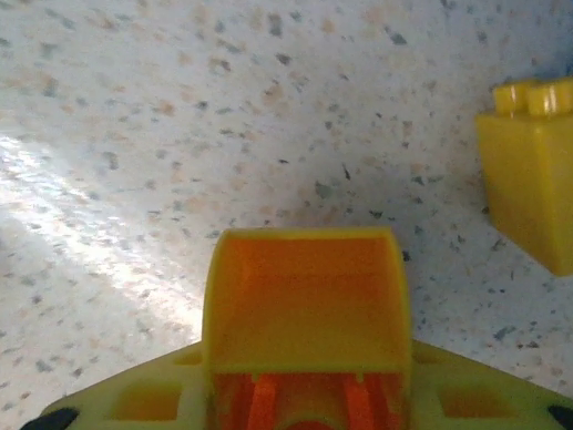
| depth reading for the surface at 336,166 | 10.5 cm |
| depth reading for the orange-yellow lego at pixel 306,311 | 7.8 cm |
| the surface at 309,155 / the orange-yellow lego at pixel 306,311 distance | 4.1 cm |
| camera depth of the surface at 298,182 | 10.7 cm |
